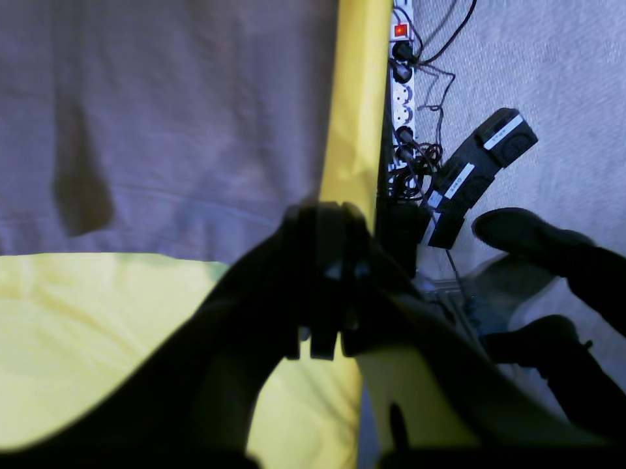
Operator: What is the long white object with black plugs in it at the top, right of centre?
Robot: It is a power strip.
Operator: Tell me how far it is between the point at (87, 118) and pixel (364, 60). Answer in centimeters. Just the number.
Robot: 12.3
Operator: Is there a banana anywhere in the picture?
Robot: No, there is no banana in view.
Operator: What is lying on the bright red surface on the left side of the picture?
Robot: The surface is yellow, not red, and a greyish cloth is lying on it.
